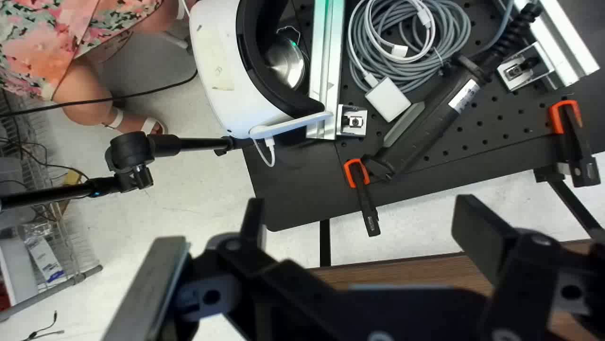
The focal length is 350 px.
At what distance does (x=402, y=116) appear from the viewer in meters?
0.45

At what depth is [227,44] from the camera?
14.20 inches

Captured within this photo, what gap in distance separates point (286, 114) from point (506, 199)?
930mm

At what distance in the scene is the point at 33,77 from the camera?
0.82 m

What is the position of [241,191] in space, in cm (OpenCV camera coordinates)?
(-23.8, 7.2, 131.3)

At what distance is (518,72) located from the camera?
0.43 m

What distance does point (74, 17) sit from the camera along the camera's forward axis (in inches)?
30.13

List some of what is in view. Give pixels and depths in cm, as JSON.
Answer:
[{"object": "white headset", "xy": [222, 71], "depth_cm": 36.7}, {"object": "black worktop", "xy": [298, 194], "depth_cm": 52.4}]

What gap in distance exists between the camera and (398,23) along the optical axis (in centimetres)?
46.4

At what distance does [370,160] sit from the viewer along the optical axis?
0.44m

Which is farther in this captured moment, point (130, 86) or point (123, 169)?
point (130, 86)

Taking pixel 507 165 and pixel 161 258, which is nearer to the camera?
pixel 161 258

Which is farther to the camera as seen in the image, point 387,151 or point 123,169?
point 387,151

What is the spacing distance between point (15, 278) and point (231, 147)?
1.29 m

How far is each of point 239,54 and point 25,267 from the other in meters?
1.48

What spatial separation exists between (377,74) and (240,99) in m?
0.21

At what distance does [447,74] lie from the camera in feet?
1.47

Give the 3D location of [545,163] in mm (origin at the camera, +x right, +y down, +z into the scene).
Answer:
(307, -11, 442)
